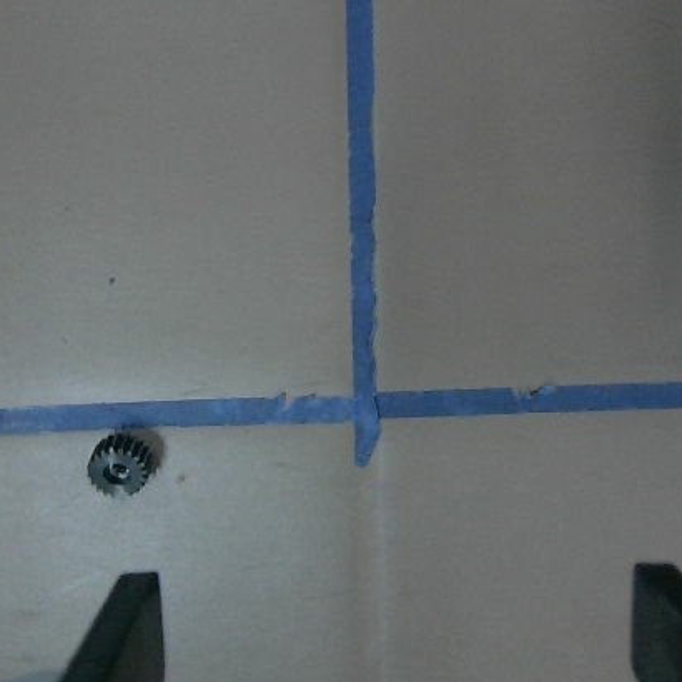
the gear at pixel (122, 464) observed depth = 0.340 m
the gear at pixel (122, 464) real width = 0.028 m
